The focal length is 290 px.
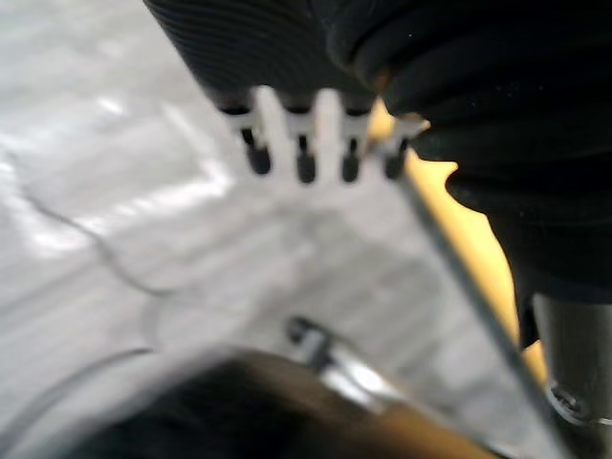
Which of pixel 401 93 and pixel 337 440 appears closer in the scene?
pixel 401 93

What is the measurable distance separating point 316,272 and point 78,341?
0.469 metres

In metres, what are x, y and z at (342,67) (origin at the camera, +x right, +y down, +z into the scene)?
(0.008, -0.047, 0.079)

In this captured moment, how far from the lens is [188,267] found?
0.607 m

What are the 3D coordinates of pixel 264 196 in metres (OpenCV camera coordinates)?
(-0.117, -0.098, 0.667)

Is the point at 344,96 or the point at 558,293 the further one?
the point at 344,96

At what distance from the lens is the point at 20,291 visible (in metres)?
0.549

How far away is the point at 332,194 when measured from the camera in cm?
68.8

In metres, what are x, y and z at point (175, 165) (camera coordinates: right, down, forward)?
(-0.318, -0.167, 0.661)

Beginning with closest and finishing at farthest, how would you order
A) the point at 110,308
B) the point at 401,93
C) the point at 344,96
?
the point at 401,93 → the point at 344,96 → the point at 110,308

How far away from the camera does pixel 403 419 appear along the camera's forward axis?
18.1cm

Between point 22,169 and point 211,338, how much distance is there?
0.545m

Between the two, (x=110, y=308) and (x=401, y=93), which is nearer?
(x=401, y=93)

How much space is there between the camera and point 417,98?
74mm

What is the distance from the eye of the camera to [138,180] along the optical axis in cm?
64.2

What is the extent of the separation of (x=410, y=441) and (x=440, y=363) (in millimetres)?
578

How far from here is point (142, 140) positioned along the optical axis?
2.192 ft

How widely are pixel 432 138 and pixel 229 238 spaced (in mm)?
588

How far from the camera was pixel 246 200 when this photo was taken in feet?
2.165

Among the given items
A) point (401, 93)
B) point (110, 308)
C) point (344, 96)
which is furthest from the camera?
point (110, 308)

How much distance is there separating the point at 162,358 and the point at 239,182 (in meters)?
0.394

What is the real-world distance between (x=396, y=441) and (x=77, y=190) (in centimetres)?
75.9

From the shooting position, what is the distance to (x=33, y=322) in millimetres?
540
